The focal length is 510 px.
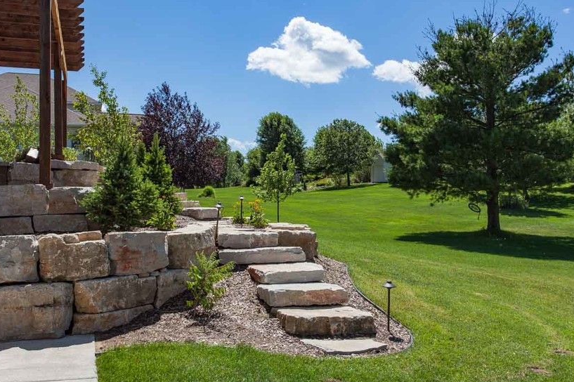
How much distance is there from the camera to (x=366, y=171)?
165 ft

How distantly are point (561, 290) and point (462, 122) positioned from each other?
979 cm

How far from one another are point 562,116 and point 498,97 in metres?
3.52

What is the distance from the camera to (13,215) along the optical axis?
614cm

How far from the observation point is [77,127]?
78.8 feet

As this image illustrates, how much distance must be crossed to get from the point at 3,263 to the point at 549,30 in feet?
62.5

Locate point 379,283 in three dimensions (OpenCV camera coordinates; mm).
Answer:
(1403, 1412, 7893)

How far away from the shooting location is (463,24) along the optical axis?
19.1 metres

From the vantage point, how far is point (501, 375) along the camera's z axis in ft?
16.2

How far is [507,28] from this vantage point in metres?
19.3

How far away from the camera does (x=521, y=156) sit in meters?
17.5

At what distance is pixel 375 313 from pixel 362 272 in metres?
2.02

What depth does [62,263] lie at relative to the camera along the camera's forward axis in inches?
209

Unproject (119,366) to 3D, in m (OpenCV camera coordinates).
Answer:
(-1.47, 1.54, 4.44)

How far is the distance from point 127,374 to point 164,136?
1914cm

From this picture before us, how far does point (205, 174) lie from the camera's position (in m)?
23.2

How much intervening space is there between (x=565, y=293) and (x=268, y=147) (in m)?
47.3

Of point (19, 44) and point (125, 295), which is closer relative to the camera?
point (125, 295)

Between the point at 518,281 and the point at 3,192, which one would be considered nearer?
the point at 3,192

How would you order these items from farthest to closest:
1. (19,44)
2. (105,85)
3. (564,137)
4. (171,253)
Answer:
(564,137) → (105,85) → (19,44) → (171,253)

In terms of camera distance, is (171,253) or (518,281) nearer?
(171,253)

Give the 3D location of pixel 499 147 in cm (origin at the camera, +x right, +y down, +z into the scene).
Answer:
(698, -142, 1708)

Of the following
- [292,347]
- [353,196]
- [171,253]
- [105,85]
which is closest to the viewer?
[292,347]
